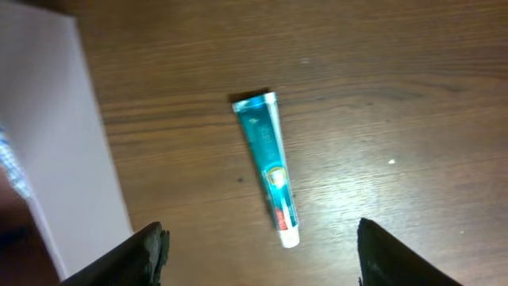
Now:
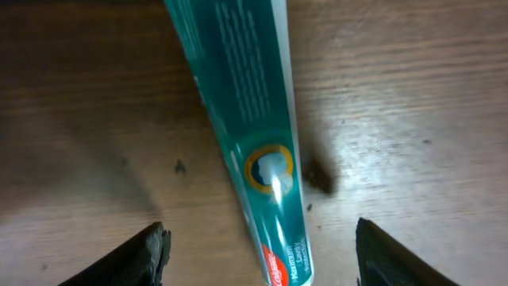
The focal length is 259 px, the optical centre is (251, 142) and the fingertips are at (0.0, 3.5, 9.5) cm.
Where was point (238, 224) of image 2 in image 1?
[263, 205]
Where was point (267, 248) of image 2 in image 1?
[277, 208]
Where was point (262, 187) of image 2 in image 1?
[274, 182]
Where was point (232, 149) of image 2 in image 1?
[263, 170]
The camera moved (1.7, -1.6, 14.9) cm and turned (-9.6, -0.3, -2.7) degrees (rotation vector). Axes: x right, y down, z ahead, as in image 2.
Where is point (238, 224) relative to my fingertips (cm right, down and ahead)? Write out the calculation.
Match in image 1: (263, 205)
Lens distortion: small
Corrected for the turn = (263, 205) rotated by (9.6, 0.3, 2.7) degrees = (262, 161)
Parallax in y = 161 - 224 = -63 px
Pixels from centre = 161 - 142 = 19 px
Depth = (focal length * move down - pixels from centre * move ahead) / parallax = (259 * (-1.6) - 19 * 14.9) / (-63) = (-414.4 - 283.1) / (-63) = -697.5 / (-63) = 11.1 cm
Right of the camera = (x - centre x) * depth / focal length = (238 - 251) * 11.1 / 259 = -0.6 cm
Down from the camera = (y - centre y) * depth / focal length = (224 - 142) * 11.1 / 259 = 3.5 cm
Offset = (right, down, depth) - fingertips = (-0.6, 3.5, 11.1) - (0.0, 3.5, 9.5) = (-0.6, 0.0, 1.6) cm
Between the fingers? maybe
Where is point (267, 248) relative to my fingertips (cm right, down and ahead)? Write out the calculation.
Match in image 1: (277, 208)
Lens distortion: small
Corrected for the turn = (277, 208) rotated by (9.6, 0.3, 2.7) degrees = (276, 164)
Parallax in y = 164 - 248 = -84 px
Pixels from centre = 164 - 142 = 22 px
Depth = (focal length * move down - pixels from centre * move ahead) / parallax = (259 * (-1.6) - 22 * 14.9) / (-84) = (-414.4 - 327.8) / (-84) = -742.2 / (-84) = 8.8 cm
Right of the camera = (x - centre x) * depth / focal length = (267 - 251) * 8.8 / 259 = 0.5 cm
Down from the camera = (y - centre y) * depth / focal length = (248 - 142) * 8.8 / 259 = 3.6 cm
Offset = (right, down, depth) - fingertips = (0.5, 3.6, 8.8) - (0.0, 3.5, 9.5) = (0.5, 0.1, -0.7) cm
Between the fingers? yes
